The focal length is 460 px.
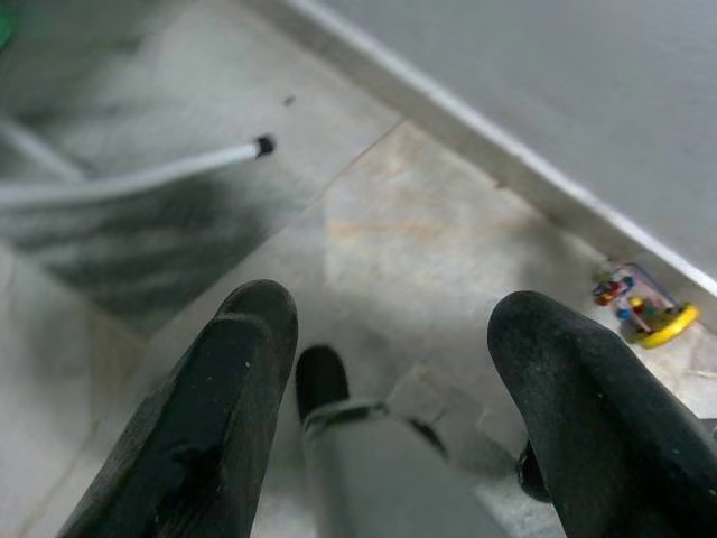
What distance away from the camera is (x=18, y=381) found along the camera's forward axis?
62.8 cm

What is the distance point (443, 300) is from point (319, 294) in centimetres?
18.0

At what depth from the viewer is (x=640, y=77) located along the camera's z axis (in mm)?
413

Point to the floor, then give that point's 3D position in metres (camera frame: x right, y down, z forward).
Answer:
(370,237), at (0.014, -0.046, 0.676)

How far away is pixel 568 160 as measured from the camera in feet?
1.89

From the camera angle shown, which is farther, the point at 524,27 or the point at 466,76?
the point at 466,76

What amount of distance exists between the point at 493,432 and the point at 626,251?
1.039ft

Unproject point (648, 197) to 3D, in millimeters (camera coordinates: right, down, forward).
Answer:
(343, -84, 542)

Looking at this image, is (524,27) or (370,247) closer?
(524,27)

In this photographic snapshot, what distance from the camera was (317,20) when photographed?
2.073 ft

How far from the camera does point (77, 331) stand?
2.094 ft

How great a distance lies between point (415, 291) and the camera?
0.67 m

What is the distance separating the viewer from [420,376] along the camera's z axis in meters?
0.66

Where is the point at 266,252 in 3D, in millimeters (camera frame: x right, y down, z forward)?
(-137, -23, 664)

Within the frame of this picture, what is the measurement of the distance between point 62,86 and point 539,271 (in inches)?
34.50

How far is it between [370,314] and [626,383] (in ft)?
1.97

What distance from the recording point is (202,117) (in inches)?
27.59

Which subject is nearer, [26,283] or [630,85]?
[630,85]
